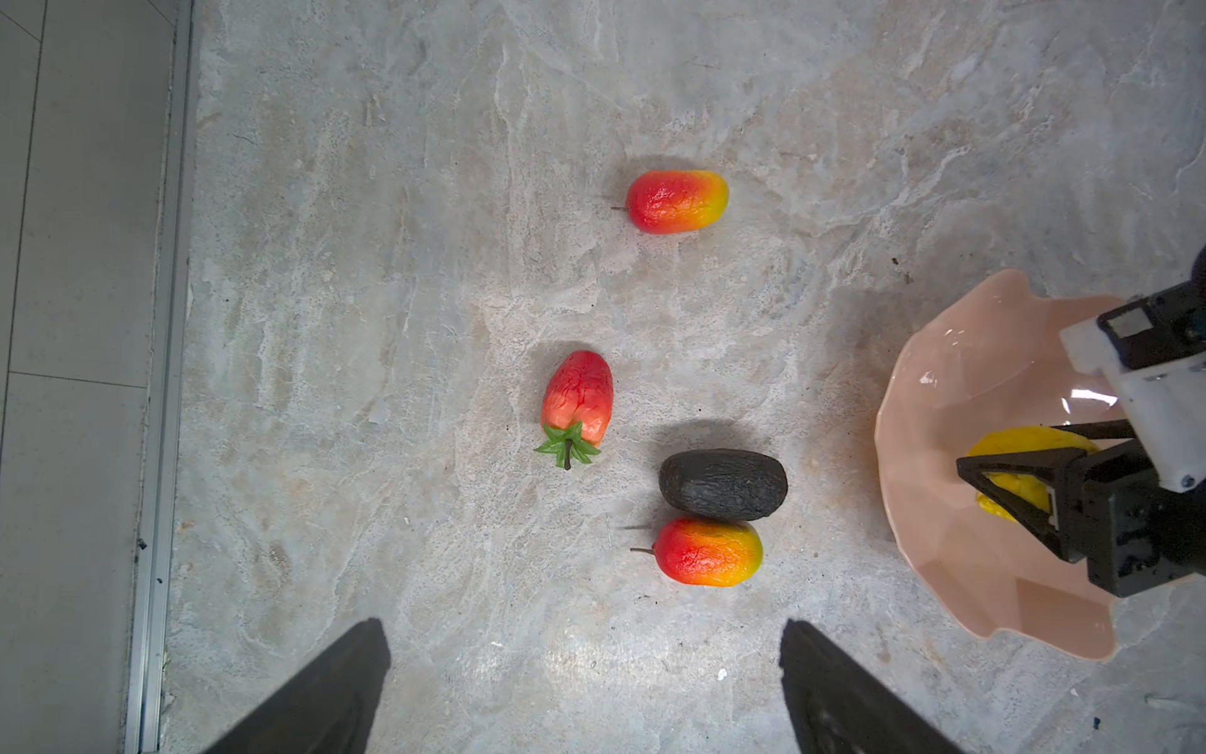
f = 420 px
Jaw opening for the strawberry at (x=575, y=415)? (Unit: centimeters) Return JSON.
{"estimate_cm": 4.8}
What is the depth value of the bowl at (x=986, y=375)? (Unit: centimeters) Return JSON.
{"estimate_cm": 36.0}
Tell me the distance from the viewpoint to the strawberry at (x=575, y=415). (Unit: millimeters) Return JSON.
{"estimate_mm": 292}
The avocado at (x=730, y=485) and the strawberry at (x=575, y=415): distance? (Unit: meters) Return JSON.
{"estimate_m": 0.120}
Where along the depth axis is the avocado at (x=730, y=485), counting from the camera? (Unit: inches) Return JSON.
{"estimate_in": 11.8}
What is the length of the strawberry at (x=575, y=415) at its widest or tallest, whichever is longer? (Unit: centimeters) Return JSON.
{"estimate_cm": 8.3}
